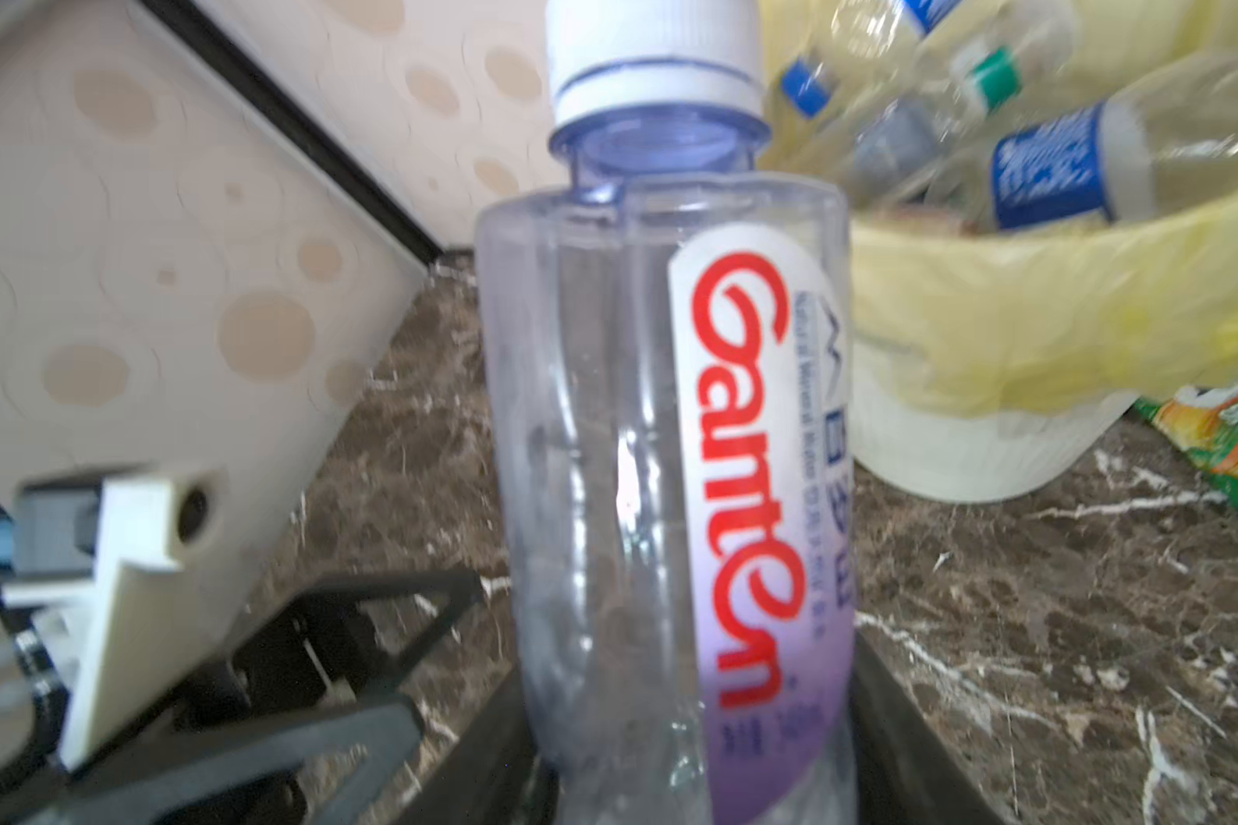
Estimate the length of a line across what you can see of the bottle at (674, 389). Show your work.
Physical size ≈ 4.8 cm
Endpoints: (490, 392), (849, 388)
Apparent size = √((849 - 490)² + (392 - 388)²) = 359 px
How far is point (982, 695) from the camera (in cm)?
34.1
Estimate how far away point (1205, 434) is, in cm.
35.1
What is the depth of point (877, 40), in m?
0.286
